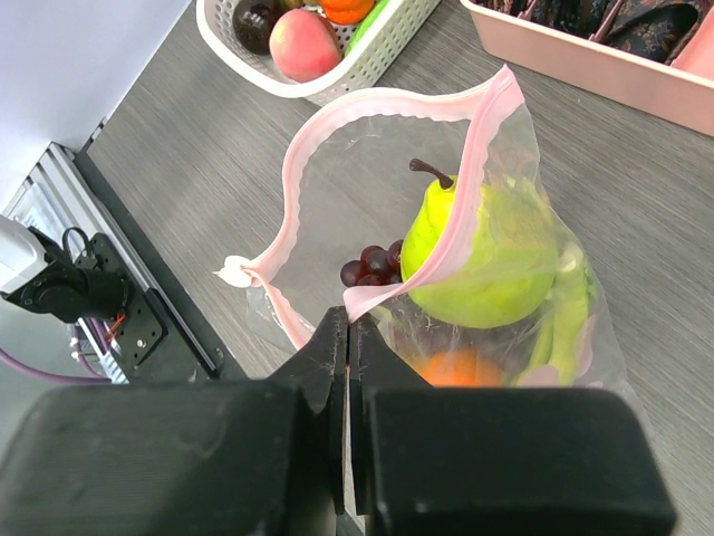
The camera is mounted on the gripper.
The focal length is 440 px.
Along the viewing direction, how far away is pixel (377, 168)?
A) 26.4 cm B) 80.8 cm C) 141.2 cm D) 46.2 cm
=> D
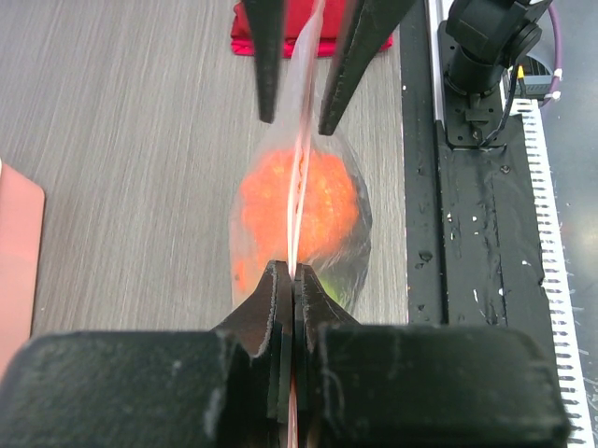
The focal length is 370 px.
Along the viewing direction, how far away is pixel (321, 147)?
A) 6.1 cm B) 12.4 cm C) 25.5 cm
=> C
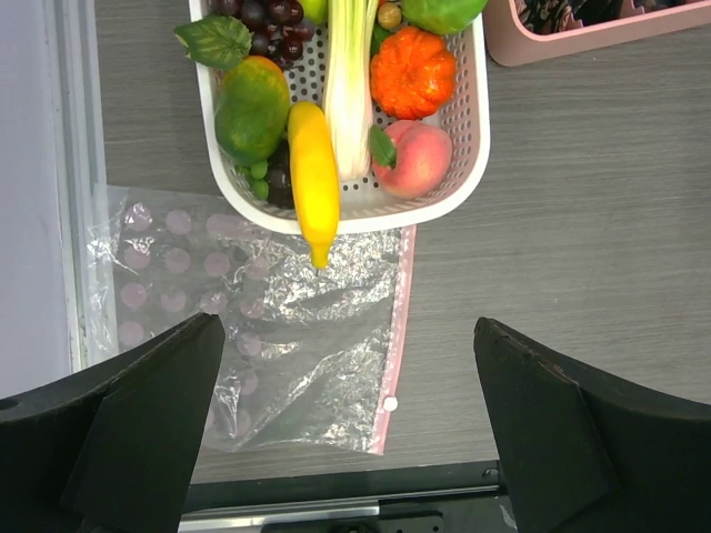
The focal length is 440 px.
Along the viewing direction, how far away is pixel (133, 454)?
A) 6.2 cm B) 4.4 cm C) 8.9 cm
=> C
